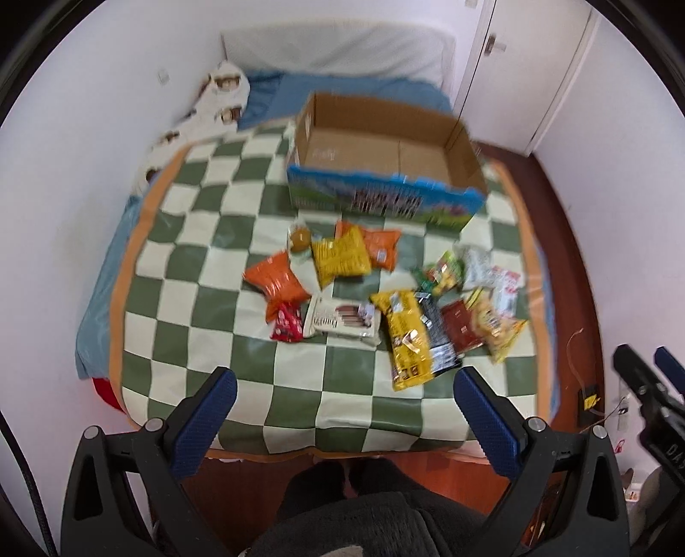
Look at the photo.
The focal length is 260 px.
Find the depth of the green-and-cream checkered cloth at 299,385. Report lengths in mm. No need to be exact. Just the number.
Answer:
371
How far does the white wafer pack at 342,319 sit from the spot at pixel 541,167 in mm? No need to be exact. Just the number.
Answer:
2443
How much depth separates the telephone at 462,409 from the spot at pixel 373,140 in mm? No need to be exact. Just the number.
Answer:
Telephone not visible
